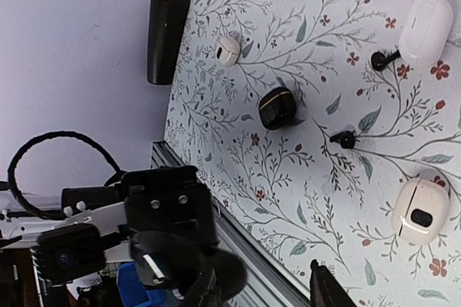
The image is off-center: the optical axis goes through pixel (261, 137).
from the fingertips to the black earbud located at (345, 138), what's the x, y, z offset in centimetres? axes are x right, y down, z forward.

[8.1, -5.1, 16.8]

